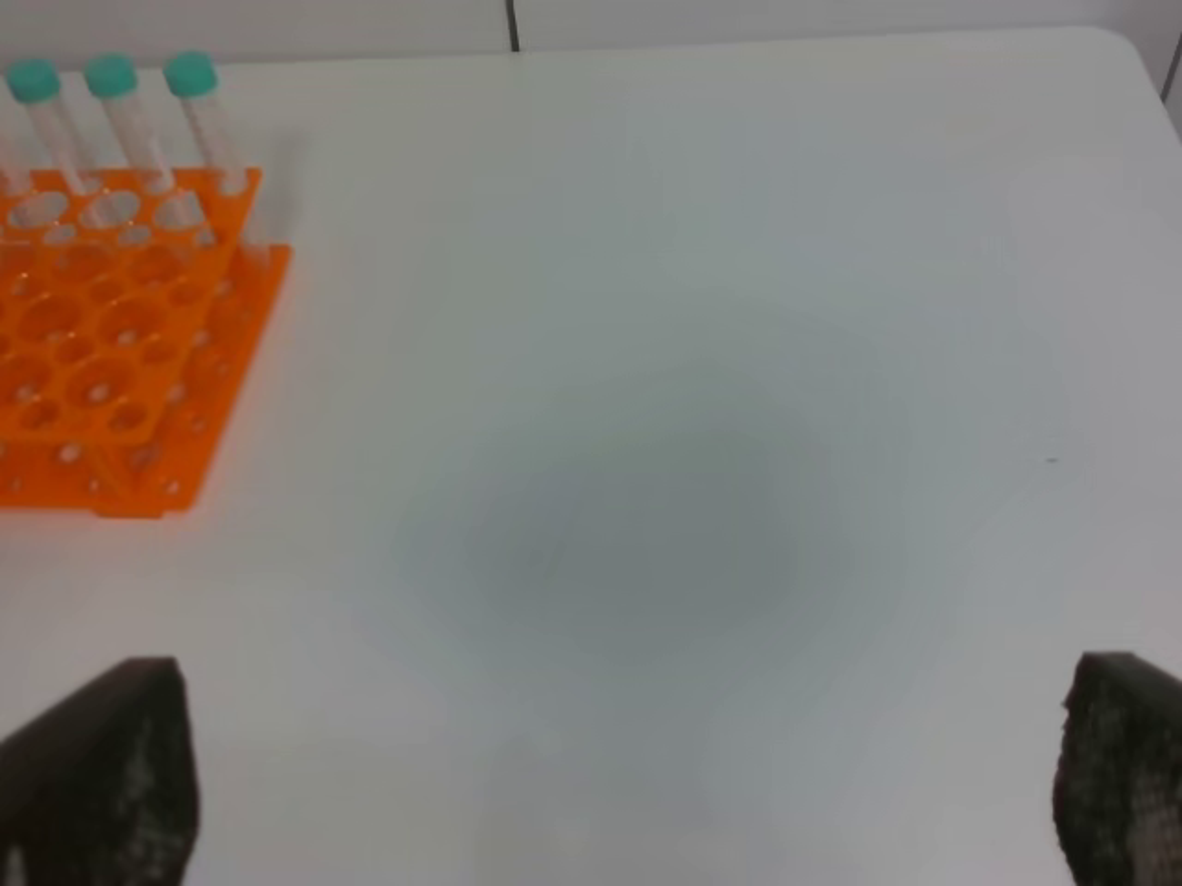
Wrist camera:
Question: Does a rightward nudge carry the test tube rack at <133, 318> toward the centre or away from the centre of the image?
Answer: Toward the centre.

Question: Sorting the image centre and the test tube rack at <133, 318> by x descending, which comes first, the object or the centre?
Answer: The centre.

